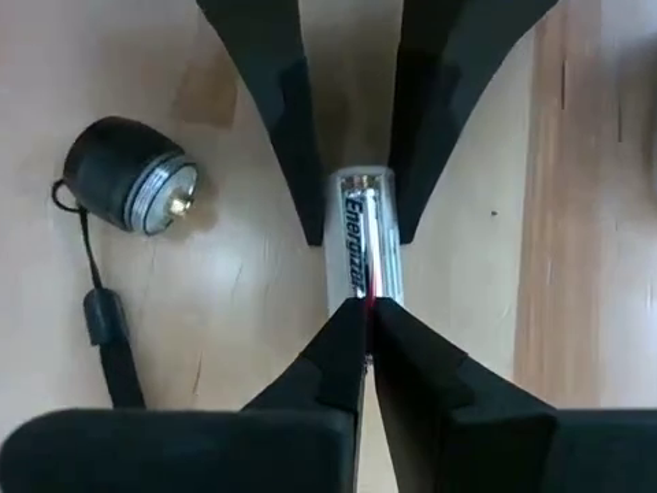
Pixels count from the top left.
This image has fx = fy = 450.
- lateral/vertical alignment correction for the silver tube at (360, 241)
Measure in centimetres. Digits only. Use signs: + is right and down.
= -0.5, -1.5
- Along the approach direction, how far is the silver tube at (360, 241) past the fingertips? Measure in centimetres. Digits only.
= 1.8
